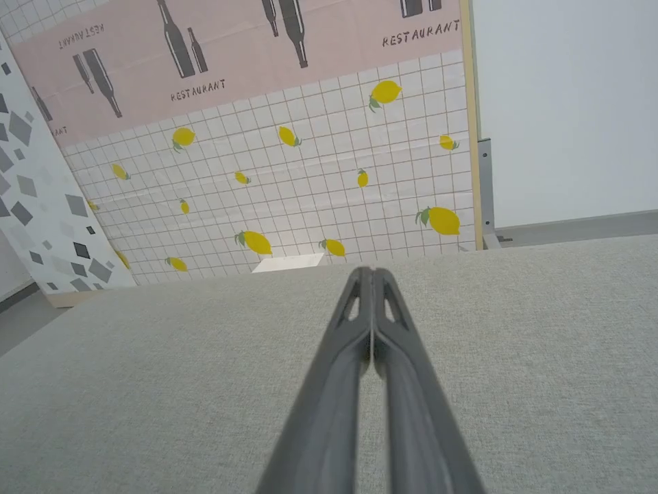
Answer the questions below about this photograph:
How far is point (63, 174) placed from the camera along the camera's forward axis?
1.174 metres

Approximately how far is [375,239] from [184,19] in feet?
2.434

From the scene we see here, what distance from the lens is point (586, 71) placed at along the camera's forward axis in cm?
79.3

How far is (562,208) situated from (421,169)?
0.487 metres

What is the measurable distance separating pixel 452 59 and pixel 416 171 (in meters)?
0.263

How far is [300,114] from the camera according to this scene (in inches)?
34.50

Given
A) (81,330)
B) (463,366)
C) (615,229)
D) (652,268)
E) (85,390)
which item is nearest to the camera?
(463,366)

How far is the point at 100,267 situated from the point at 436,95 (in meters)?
1.329

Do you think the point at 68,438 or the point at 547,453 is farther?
the point at 68,438

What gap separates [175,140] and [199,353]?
32.28 inches

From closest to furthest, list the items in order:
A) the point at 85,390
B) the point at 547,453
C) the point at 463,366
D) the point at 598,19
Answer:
the point at 547,453 → the point at 463,366 → the point at 85,390 → the point at 598,19

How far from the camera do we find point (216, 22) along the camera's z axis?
82.9cm

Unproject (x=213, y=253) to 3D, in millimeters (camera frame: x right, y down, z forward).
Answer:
(-382, 22, 1169)

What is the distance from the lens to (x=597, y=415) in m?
0.199

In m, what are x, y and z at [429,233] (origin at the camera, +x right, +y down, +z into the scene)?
(0.283, -0.037, 0.924)

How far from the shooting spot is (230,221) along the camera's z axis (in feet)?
3.577

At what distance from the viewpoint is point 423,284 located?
0.381m

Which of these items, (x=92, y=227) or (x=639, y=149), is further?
(x=92, y=227)

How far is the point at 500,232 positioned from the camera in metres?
1.045

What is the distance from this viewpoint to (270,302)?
1.401 ft

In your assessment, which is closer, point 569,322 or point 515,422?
point 515,422

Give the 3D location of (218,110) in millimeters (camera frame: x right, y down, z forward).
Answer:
(-294, -367, 929)

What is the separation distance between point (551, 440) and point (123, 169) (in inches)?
49.26
